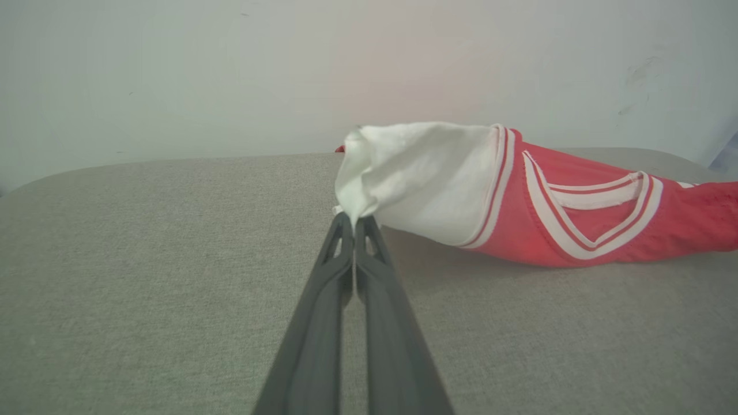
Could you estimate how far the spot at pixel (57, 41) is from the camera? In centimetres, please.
Around 40.9 centimetres.
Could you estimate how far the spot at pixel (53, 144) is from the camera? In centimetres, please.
Around 49.3 centimetres.
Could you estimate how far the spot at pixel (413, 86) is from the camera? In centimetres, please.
Around 54.8 centimetres.
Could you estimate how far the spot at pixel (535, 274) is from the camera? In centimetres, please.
Around 22.9 centimetres.
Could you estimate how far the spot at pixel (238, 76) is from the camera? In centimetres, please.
Around 48.7 centimetres.
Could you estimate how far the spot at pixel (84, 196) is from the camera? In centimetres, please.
Around 29.8 centimetres.
